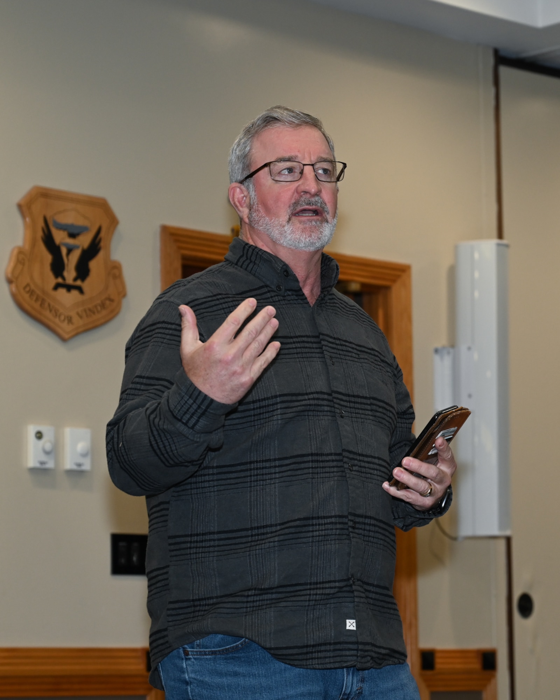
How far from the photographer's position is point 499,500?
7250mm

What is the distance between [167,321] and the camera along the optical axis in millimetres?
3420

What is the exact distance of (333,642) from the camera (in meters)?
3.20

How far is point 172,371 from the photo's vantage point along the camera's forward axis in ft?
10.9

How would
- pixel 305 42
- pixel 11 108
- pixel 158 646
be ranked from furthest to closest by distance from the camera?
pixel 305 42
pixel 11 108
pixel 158 646

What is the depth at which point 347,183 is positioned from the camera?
7.31 metres

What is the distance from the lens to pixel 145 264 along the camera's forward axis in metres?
6.34

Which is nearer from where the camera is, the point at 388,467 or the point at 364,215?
the point at 388,467

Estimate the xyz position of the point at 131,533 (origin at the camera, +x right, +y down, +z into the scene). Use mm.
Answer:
(-484, 597, 6091)

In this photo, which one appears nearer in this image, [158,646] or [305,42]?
[158,646]

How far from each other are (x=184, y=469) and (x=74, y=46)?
3.32 m

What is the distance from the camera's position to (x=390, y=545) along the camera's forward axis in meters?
3.61

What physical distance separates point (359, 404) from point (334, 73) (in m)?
3.88

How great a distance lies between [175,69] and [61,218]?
897 mm

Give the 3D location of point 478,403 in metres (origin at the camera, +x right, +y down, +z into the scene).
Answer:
(0.78, 0.21, 7.31)

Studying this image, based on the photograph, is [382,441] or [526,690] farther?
[526,690]

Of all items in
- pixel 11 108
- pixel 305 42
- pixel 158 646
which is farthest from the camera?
pixel 305 42

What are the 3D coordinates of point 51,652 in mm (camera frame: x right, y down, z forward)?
(-687, 912, 5640)

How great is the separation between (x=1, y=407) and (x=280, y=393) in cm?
235

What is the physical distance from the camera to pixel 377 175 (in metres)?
7.46

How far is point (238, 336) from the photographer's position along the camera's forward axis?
2.99 m

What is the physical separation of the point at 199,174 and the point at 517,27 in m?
1.83

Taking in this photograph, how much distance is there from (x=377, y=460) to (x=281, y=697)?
2.10ft
